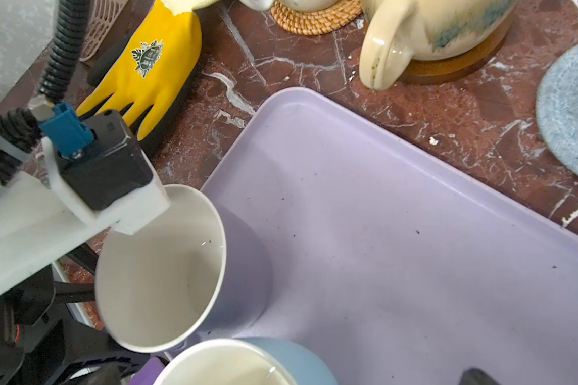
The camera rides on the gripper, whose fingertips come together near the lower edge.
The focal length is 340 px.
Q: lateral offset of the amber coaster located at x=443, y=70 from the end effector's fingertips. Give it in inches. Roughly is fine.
right 5 inches
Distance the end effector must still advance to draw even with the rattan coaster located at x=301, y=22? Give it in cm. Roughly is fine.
29 centimeters
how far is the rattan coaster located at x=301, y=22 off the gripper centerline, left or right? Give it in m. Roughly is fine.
right 0.02 meters
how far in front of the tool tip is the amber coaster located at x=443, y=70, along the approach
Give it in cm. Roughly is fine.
20 centimeters
